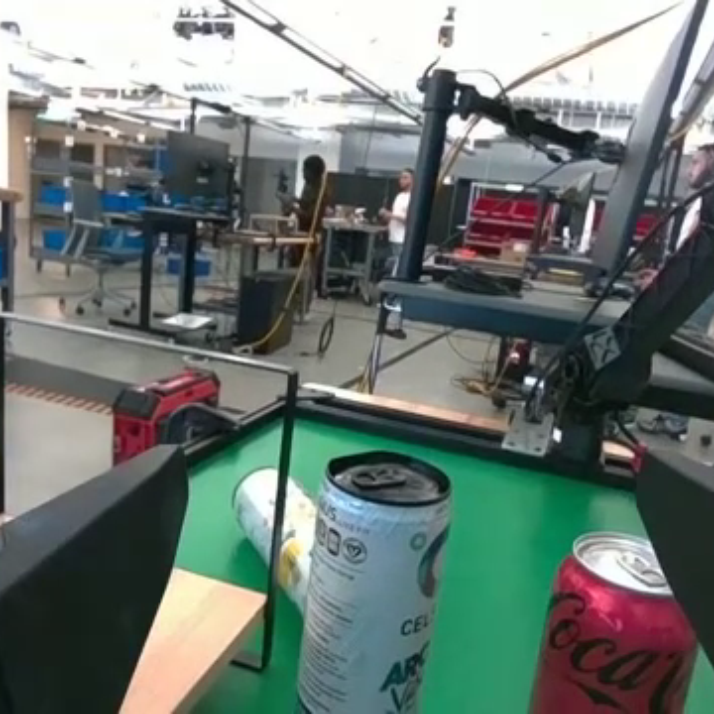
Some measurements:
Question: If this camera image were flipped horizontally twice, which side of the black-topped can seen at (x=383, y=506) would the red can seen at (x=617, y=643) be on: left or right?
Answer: right

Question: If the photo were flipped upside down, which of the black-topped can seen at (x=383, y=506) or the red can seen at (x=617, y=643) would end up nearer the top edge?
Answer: the red can

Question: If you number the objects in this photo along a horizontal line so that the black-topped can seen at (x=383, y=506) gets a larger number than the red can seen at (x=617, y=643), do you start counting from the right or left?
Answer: right

